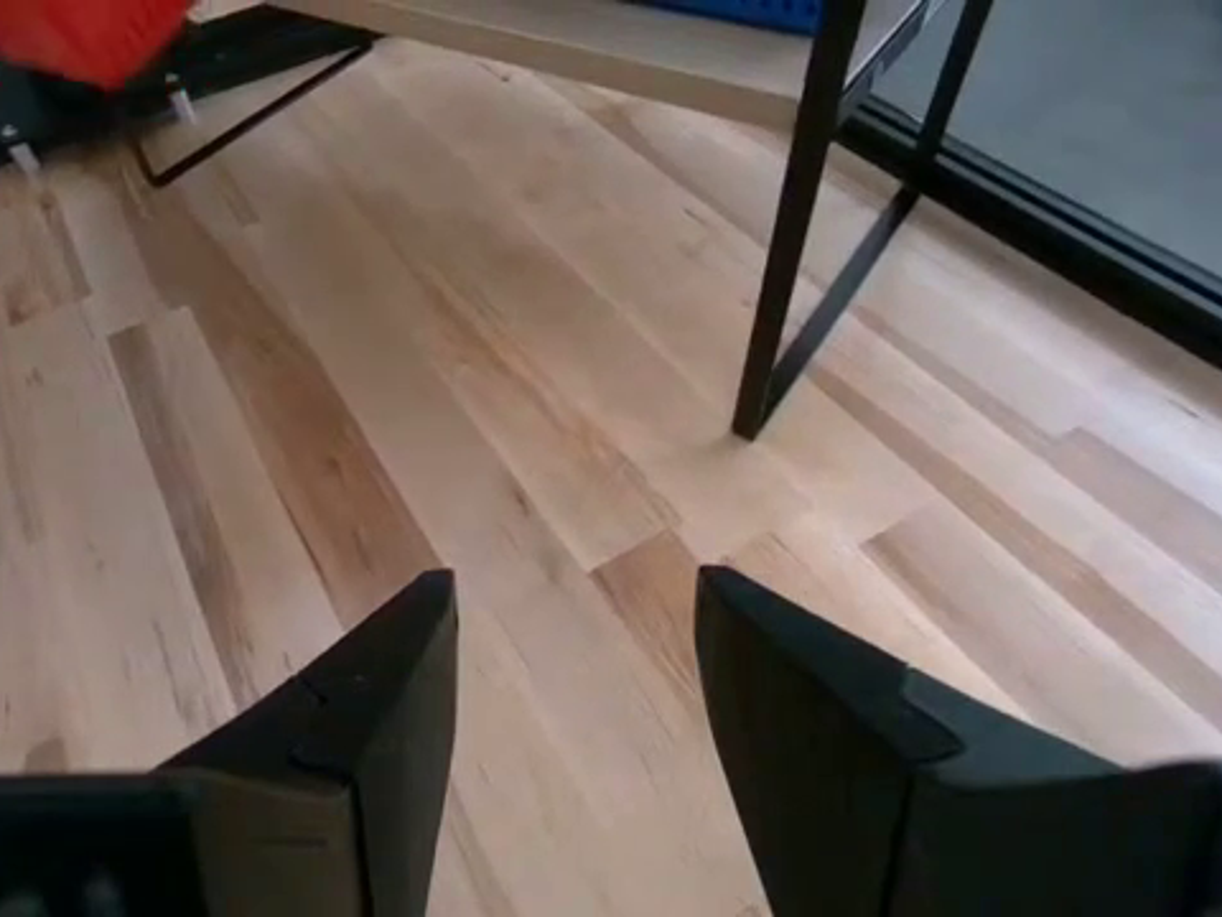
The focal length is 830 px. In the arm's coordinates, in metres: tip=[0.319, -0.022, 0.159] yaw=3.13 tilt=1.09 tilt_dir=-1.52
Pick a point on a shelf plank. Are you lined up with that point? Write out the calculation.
Shelf plank: at (721, 67)
Spot straight below the gripper: below the image
Error right in the image ≈ 0.051 m
Error up in the image ≈ 0.192 m
Image right, in the arm's axes = (cos(yaw), sin(yaw)) = (cos(3.13), sin(3.13)) = (-1.000, 0.012)
Image up, in the arm's axes = (-sin(yaw), cos(yaw)) = (-0.012, -1.000)
Move = error right * image right + error up * image up = 0.051 * (-1.000, 0.012) + 0.192 * (-0.012, -1.000) = (-0.053, -0.191) m
Target = tip + move = (0.319, -0.022) + (-0.053, -0.191) = (0.266, -0.213) m
Length of the move = sqrt((-0.053)^2 + (-0.191)^2) = 0.198 m
Lined up (within 0.02 m)? 0.198 >= 0.02, so no
